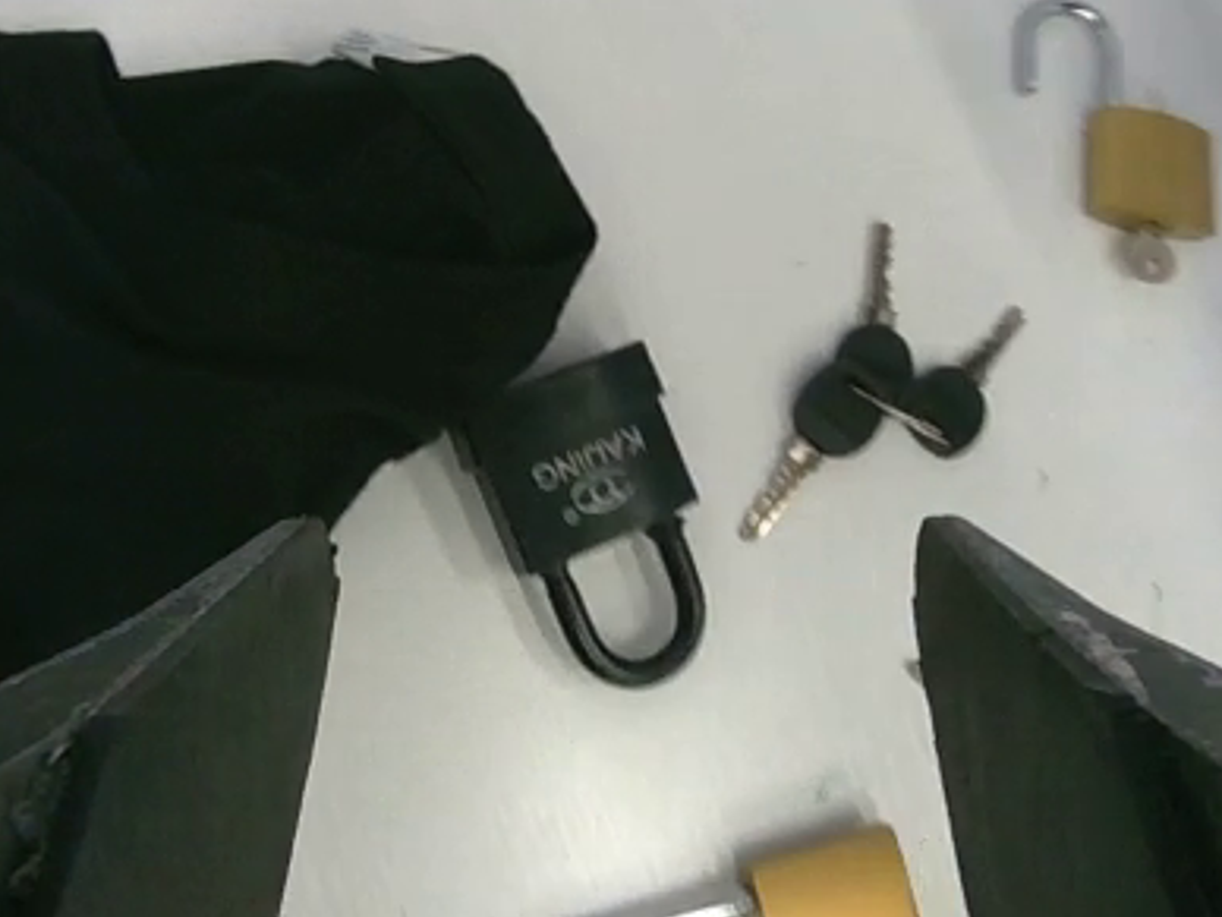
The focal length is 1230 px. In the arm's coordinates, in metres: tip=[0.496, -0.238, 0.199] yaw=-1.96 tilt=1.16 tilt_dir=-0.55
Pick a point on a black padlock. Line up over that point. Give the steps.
Black padlock: pixel (574, 458)
Spot straight below the gripper: (393, 633)
Offset right in the image ~ 0.040 m
Offset up in the image ~ 0.044 m
Image right, in the arm's axes = (cos(yaw), sin(yaw)) = (cos(-1.96), sin(-1.96)) = (-0.379, -0.925)
Image up, in the arm's axes = (-sin(yaw), cos(yaw)) = (0.925, -0.379)
Move = offset right * image right + offset up * image up = 0.040 * (-0.379, -0.925) + 0.044 * (0.925, -0.379) = (0.026, -0.054) m
New position = tip + move = (0.496, -0.238) + (0.026, -0.054) = (0.522, -0.292) m
Distance to move = sqrt(0.026**2 + (-0.054)**2) = 0.060 m
Already lined up (within 0.02 m)? 0.060 >= 0.02, so no
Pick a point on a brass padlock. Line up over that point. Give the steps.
Brass padlock: pixel (1147, 159)
Spot straight below the gripper: (393, 633)
Offset right in the image ~ 0.250 m
Offset up in the image ~ 0.162 m
Image right, in the arm's axes = (cos(yaw), sin(yaw)) = (cos(-1.96), sin(-1.96)) = (-0.379, -0.925)
Image up, in the arm's axes = (-sin(yaw), cos(yaw)) = (0.925, -0.379)
Move = offset right * image right + offset up * image up = 0.250 * (-0.379, -0.925) + 0.162 * (0.925, -0.379) = (0.055, -0.293) m
New position = tip + move = (0.496, -0.238) + (0.055, -0.293) = (0.551, -0.531) m
Distance to move = sqrt(0.055**2 + (-0.293)**2) = 0.298 m
Already lined up (within 0.02 m)? 0.298 >= 0.02, so no
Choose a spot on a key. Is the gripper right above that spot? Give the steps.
Key: pixel (946, 417)
Spot straight below the gripper: (393, 633)
Offset right in the image ~ 0.168 m
Offset up in the image ~ 0.068 m
Image right, in the arm's axes = (cos(yaw), sin(yaw)) = (cos(-1.96), sin(-1.96)) = (-0.379, -0.925)
Image up, in the arm's axes = (-sin(yaw), cos(yaw)) = (0.925, -0.379)
Move = offset right * image right + offset up * image up = 0.168 * (-0.379, -0.925) + 0.068 * (0.925, -0.379) = (-0.001, -0.181) m
New position = tip + move = (0.496, -0.238) + (-0.001, -0.181) = (0.495, -0.419) m
Distance to move = sqrt((-0.001)**2 + (-0.181)**2) = 0.181 m
Lined up (within 0.02 m)? 0.181 >= 0.02, so no
